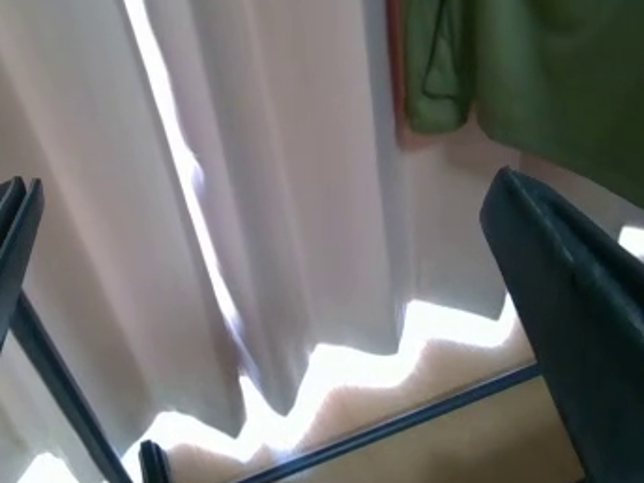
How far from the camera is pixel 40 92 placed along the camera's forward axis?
514mm

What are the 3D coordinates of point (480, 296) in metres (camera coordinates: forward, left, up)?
(0.942, -0.222, -0.080)

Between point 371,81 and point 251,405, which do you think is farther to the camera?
point 251,405

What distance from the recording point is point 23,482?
2.760ft

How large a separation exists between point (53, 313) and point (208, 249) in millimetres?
198

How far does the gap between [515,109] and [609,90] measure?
0.080m

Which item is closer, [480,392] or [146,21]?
[146,21]

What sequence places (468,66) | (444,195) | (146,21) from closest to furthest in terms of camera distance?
(146,21)
(468,66)
(444,195)

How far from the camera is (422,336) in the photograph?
96.4 centimetres

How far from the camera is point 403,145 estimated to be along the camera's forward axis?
716 mm

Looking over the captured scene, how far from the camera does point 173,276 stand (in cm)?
66.9

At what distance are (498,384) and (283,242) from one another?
397 millimetres

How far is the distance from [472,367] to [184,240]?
506 millimetres

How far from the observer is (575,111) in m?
0.561

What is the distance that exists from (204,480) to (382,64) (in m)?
0.608

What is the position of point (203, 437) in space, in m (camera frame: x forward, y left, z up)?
(0.885, 0.178, -0.289)

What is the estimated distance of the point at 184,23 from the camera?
18.73 inches

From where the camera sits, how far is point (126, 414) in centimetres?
83.6

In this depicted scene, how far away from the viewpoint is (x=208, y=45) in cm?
51.0

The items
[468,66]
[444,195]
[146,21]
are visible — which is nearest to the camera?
[146,21]

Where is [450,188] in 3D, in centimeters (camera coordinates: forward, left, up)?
(80.4, -15.5, 6.8)

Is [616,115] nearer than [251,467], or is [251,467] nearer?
[616,115]

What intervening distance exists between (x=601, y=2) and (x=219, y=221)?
38.2 cm
